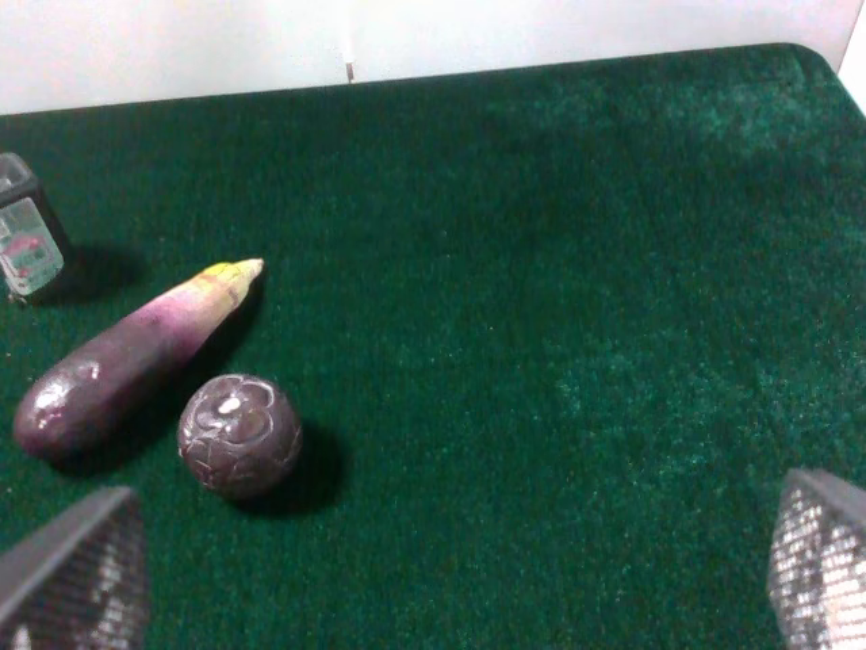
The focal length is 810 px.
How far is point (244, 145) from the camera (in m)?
0.60
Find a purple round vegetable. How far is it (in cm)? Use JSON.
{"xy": [238, 432], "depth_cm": 38.0}
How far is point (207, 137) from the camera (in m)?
0.61
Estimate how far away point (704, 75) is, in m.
0.63
